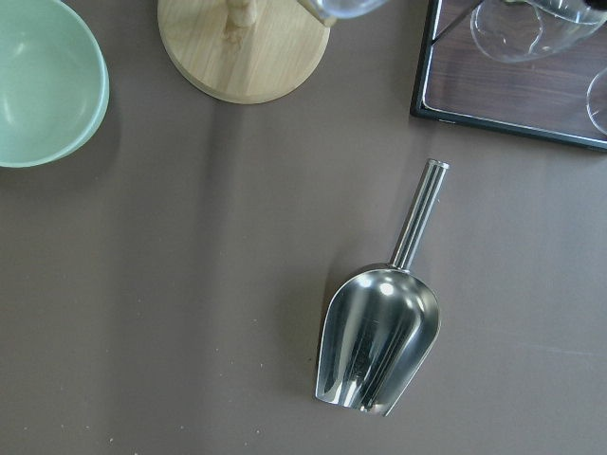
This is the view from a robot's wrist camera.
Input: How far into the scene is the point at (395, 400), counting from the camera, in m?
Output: 0.399 meters.
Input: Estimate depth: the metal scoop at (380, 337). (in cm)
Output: 38.8 centimeters.
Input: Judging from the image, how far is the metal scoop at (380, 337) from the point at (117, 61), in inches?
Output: 13.3 inches.
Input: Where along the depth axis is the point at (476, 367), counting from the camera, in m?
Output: 0.420 meters.
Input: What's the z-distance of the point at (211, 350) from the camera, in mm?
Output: 403 millimeters.
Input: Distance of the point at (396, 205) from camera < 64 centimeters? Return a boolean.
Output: True
